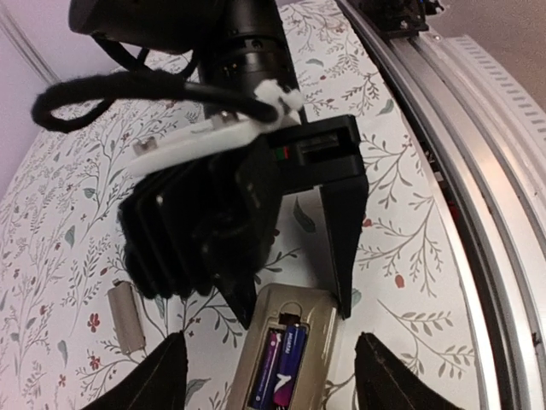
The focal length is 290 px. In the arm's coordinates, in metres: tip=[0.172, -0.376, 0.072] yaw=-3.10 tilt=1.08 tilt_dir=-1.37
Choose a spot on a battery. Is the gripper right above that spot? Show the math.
Battery: pixel (294, 336)
Spot straight below the gripper: (298, 357)
Gap right in the picture ≈ -0.002 m
Gap up in the picture ≈ 0.010 m
Picture right, in the arm's axes = (cos(yaw), sin(yaw)) = (cos(-3.10), sin(-3.10)) = (-0.999, -0.042)
Picture up, in the arm's axes = (-sin(yaw), cos(yaw)) = (0.042, -0.999)
Move = gap right * picture right + gap up * picture up = -0.002 * (-0.999, -0.042) + 0.010 * (0.042, -0.999) = (0.002, -0.010) m
New position = tip + move = (0.172, -0.376) + (0.002, -0.010) = (0.174, -0.386) m
Length of the move = sqrt(0.002^2 + (-0.010)^2) = 0.010 m
Lined up (within 0.02 m)? 0.010 < 0.02, so yes
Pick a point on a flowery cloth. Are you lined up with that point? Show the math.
Flowery cloth: pixel (61, 255)
Spot straight below the gripper: (298, 357)
Gap right in the picture ≈ -0.264 m
Gap up in the picture ≈ 0.089 m
Picture right, in the arm's axes = (cos(yaw), sin(yaw)) = (cos(-3.10), sin(-3.10)) = (-0.999, -0.042)
Picture up, in the arm's axes = (-sin(yaw), cos(yaw)) = (0.042, -0.999)
Move = gap right * picture right + gap up * picture up = -0.264 * (-0.999, -0.042) + 0.089 * (0.042, -0.999) = (0.267, -0.078) m
New position = tip + move = (0.172, -0.376) + (0.267, -0.078) = (0.439, -0.454) m
Length of the move = sqrt(0.267^2 + (-0.078)^2) = 0.278 m
Lined up (within 0.02 m)? 0.278 >= 0.02, so no
